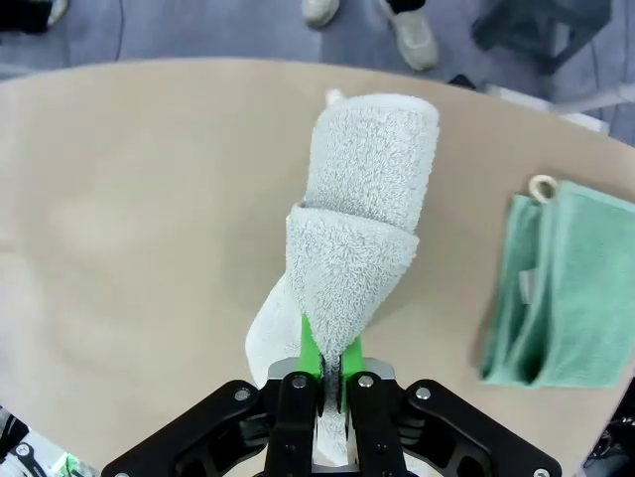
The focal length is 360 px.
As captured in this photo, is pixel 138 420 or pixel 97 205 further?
pixel 138 420

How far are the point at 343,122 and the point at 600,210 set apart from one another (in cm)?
25.8

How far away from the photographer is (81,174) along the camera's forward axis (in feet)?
1.066

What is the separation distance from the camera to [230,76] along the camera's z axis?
0.284 m

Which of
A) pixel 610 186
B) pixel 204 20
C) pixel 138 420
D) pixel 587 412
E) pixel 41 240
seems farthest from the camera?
pixel 204 20

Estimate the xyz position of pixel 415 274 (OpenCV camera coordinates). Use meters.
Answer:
(0.081, 0.024, 0.297)

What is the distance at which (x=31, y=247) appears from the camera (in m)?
0.360

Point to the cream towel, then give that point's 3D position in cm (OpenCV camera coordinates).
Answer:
[362, 209], at (1.6, -1.3, 12.7)

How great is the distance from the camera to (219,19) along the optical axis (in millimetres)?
1097

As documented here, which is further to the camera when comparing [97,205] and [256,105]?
[97,205]

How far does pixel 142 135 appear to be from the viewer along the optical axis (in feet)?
1.005

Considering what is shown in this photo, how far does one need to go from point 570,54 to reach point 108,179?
1.210 meters

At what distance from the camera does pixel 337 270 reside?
127 mm

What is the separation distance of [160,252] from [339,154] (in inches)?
10.26

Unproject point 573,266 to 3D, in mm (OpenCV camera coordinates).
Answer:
(211, 17, 246)

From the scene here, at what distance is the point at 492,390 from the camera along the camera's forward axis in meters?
0.308

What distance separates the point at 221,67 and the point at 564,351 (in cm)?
39.3

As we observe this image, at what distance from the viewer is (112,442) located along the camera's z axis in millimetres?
413
